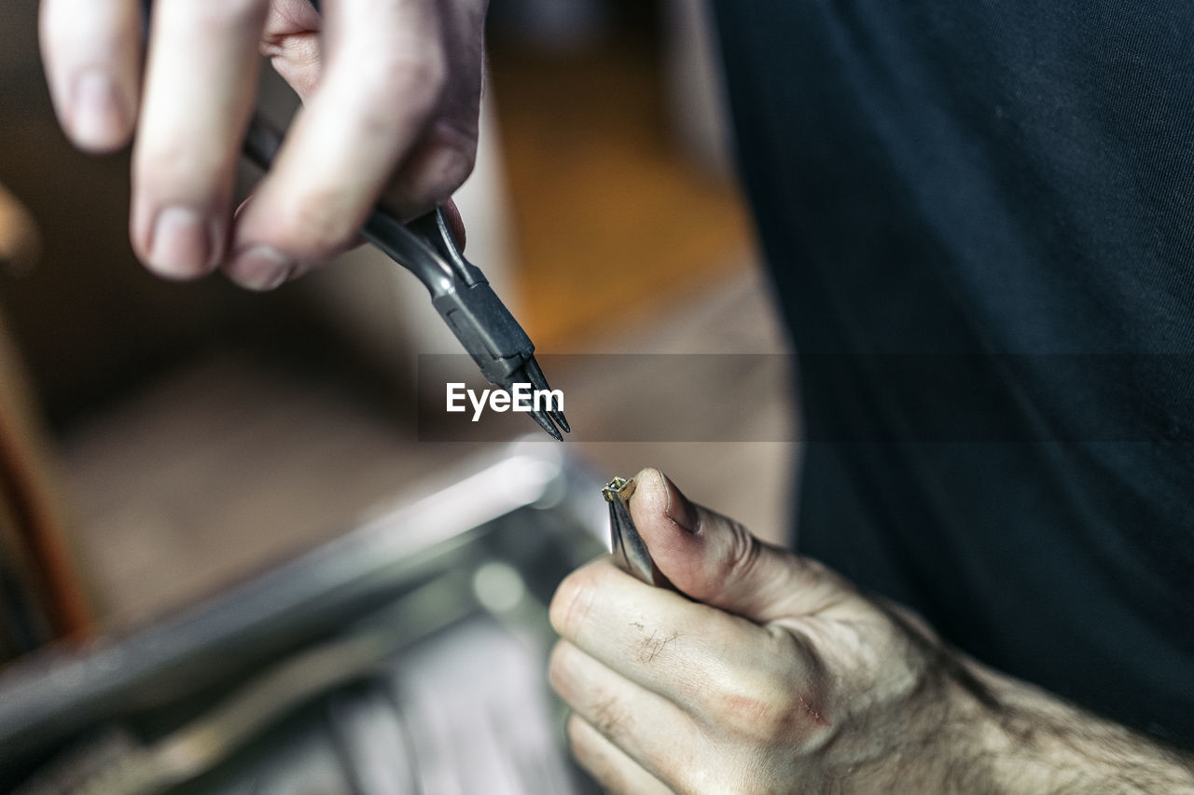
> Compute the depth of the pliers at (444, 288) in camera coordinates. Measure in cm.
24.4 centimetres
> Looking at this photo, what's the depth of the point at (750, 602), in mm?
322 millimetres
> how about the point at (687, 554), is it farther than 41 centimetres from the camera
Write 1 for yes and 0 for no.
0
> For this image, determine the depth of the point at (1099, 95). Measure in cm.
30.7 centimetres
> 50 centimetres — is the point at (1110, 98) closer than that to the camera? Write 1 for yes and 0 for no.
1
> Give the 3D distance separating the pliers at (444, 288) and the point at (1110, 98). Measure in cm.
17.1 centimetres
